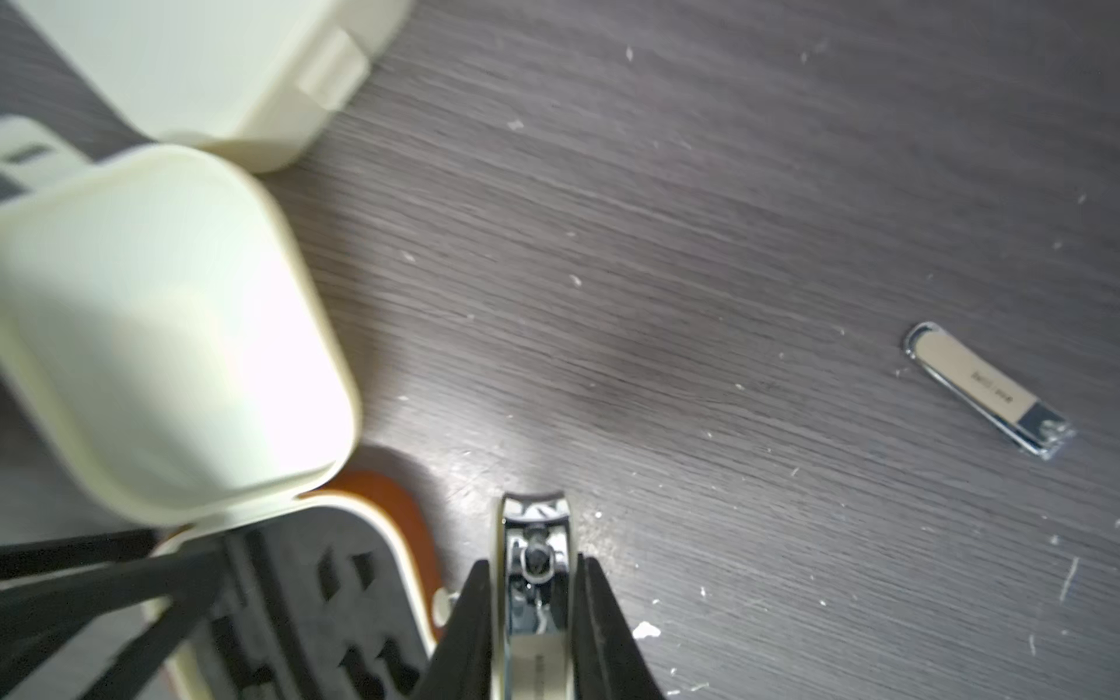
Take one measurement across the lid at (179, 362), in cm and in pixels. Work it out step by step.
Physical span ≈ 11.7 cm
Edges: (179, 146), (179, 523)
Apparent span = 523 - 146 = 377 px
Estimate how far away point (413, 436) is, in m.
0.152
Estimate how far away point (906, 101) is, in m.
0.126
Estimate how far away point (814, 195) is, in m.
0.131
